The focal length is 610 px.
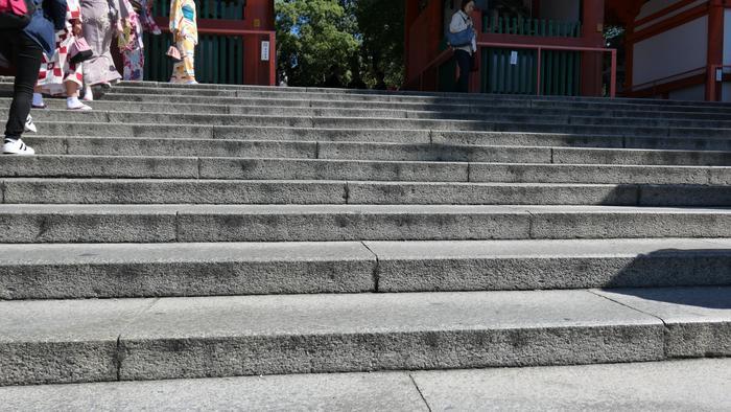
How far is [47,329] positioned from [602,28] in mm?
12390

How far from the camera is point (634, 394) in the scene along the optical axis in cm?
265

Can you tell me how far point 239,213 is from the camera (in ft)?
13.3

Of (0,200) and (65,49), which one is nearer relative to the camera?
(0,200)

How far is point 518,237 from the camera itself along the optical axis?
14.4 feet

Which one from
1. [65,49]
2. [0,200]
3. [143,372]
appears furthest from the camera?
[65,49]

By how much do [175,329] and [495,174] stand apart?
3526mm

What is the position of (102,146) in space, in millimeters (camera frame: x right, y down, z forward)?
(-2306, -518, 5391)

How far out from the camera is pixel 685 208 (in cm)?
521

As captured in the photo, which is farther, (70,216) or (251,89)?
(251,89)

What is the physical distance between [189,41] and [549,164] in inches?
239

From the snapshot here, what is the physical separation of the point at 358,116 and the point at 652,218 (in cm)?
377

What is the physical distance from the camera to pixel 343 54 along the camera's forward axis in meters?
30.2

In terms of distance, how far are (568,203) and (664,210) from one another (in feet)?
2.40

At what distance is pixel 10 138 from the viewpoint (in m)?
4.82

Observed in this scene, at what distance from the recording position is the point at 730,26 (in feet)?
45.1

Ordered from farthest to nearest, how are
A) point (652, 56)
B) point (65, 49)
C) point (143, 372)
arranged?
point (652, 56), point (65, 49), point (143, 372)

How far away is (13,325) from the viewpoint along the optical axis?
2.80 meters

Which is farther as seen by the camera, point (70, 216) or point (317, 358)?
point (70, 216)

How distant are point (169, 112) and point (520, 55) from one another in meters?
7.76

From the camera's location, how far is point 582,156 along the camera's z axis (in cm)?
616

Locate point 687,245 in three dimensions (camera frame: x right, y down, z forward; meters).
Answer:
(2.23, 0.27, 4.25)

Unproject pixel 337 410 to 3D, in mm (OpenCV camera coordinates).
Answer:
(-109, 805, 2420)
